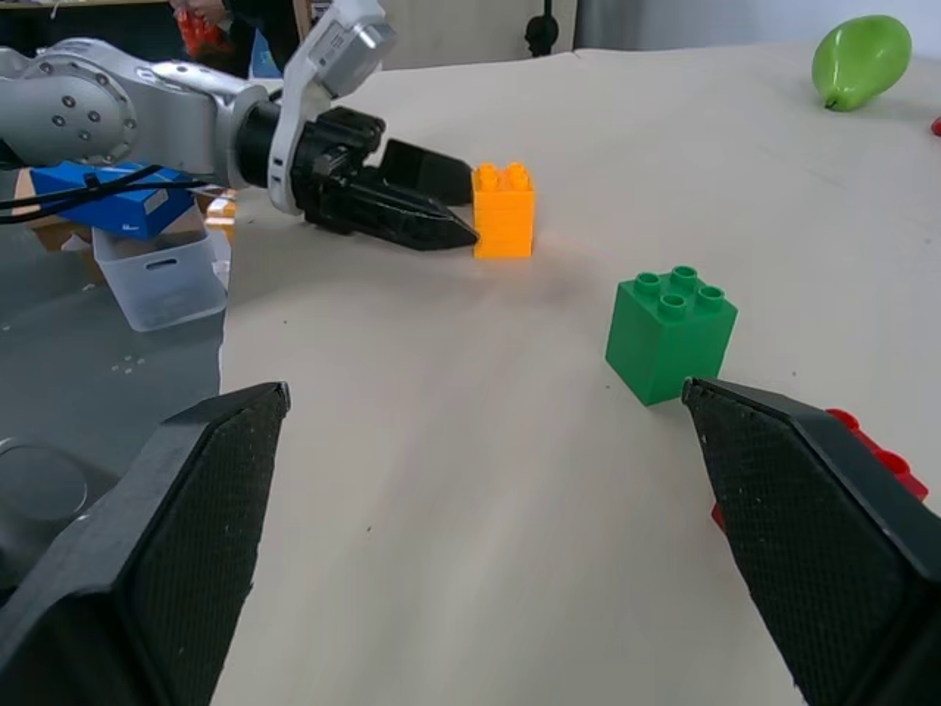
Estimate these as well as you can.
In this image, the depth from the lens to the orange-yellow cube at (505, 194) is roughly 11.4 inches.
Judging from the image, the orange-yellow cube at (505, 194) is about 1.8 inches long.
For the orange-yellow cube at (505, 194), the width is 1.2 inches.
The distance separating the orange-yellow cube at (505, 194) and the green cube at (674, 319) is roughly 4.8 inches.
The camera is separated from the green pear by 20.4 inches.
